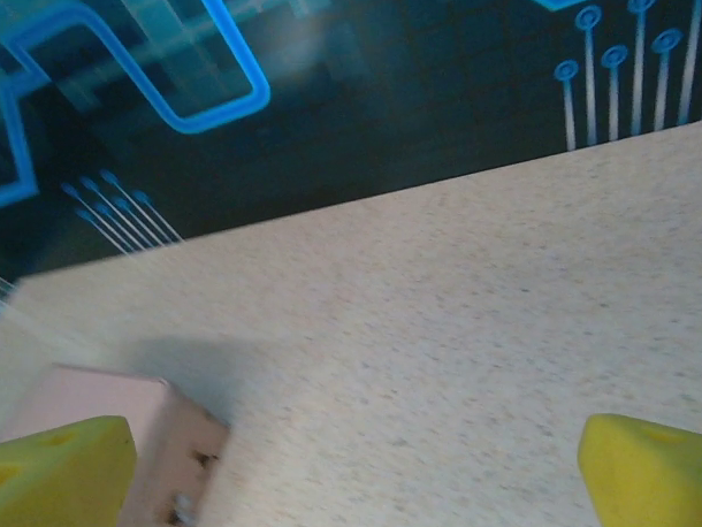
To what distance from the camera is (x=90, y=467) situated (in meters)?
0.080

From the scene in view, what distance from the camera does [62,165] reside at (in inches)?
21.91

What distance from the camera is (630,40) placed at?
366mm

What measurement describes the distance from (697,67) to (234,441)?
50.3cm

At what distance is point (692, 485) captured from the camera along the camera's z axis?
0.211 feet

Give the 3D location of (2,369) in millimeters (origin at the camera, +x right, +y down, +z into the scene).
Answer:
(-481, 147, 611)

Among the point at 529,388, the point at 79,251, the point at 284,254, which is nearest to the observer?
the point at 529,388

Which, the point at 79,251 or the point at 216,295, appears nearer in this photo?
the point at 216,295

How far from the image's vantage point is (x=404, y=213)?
0.485 m

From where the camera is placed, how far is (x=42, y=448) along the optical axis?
7.6 centimetres

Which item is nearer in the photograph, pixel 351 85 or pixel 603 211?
pixel 603 211

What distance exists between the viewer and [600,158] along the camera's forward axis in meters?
0.425

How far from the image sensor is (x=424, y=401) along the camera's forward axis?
0.343m

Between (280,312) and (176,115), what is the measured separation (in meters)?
0.238

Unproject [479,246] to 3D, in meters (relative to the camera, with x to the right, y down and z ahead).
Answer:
(0.118, -0.015, 0.416)

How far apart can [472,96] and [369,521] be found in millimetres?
366

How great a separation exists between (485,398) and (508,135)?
261 mm

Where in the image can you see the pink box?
[105,410]
